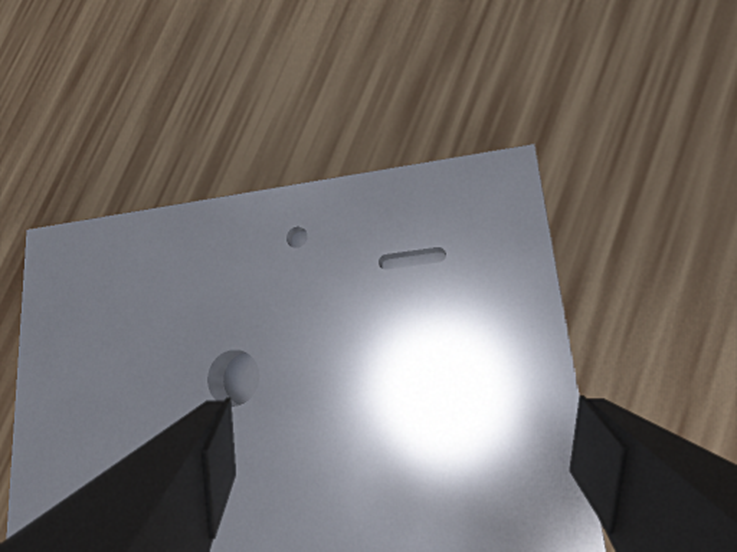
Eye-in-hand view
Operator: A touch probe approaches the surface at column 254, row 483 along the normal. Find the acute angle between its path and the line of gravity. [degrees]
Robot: 0
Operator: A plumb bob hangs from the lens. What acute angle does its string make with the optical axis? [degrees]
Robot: 17
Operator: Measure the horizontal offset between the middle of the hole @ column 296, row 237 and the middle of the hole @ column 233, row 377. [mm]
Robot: 53
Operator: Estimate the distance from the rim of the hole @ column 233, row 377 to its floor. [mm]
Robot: 12
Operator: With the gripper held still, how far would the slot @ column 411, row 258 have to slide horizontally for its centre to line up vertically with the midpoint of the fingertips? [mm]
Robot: 52
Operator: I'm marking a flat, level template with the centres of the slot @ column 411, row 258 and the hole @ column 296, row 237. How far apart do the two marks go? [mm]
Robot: 42
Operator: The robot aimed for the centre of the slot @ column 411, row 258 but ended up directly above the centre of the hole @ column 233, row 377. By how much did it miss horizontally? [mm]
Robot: 73
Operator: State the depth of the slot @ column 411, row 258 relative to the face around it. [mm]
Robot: 7
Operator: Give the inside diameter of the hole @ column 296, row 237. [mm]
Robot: 8
